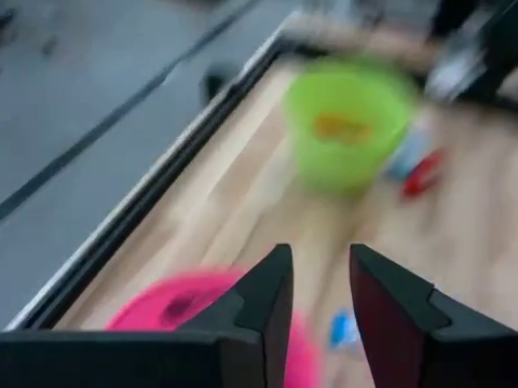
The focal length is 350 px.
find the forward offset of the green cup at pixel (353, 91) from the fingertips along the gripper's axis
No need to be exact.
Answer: Around 396 mm
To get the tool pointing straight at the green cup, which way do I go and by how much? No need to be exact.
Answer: 74 mm right and 29 mm up
